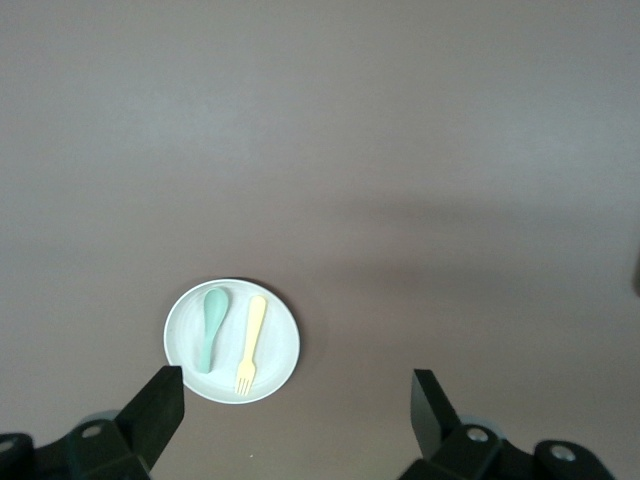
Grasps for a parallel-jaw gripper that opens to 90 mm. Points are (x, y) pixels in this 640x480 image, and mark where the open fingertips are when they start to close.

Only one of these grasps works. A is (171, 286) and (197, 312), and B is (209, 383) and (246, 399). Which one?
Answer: A

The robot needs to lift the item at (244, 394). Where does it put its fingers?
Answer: [[226, 408], [230, 373]]

